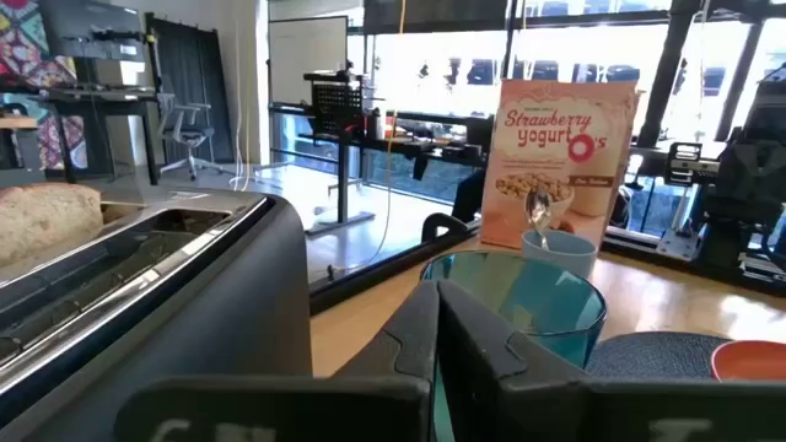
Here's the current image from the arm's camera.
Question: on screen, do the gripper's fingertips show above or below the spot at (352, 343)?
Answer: Above.

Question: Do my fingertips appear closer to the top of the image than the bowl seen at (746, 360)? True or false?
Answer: True.

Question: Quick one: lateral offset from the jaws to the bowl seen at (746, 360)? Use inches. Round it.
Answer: Right 13 in.

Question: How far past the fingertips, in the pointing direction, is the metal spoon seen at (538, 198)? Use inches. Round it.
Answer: Roughly 14 in.

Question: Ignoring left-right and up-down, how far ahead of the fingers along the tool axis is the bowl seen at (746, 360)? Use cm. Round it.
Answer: Roughly 22 cm.

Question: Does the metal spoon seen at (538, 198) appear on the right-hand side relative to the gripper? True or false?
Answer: True.

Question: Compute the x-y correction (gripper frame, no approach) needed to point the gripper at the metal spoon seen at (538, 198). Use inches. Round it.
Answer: Right 6 in; down 3 in.

